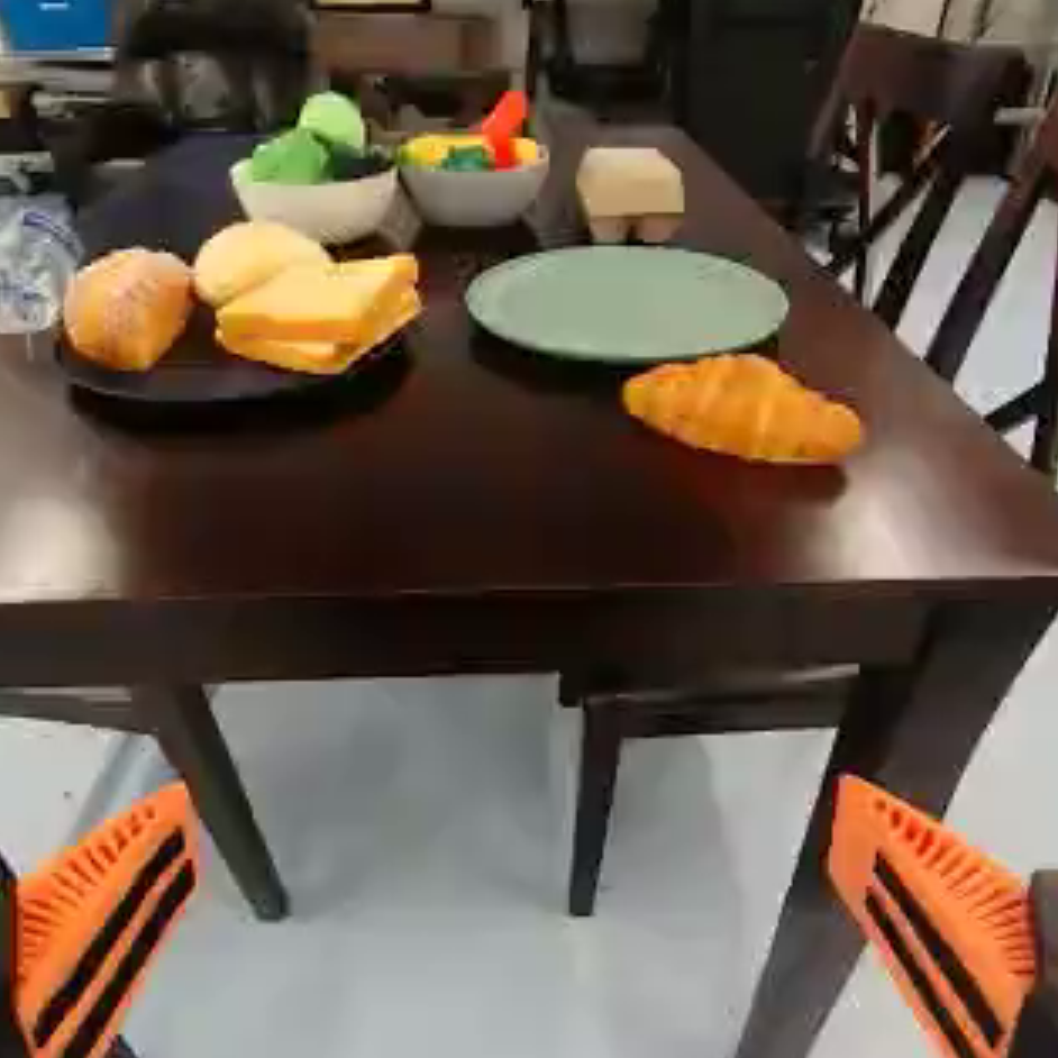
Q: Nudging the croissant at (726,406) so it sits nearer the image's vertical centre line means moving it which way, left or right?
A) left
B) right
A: A
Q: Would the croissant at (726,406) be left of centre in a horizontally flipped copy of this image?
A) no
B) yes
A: B
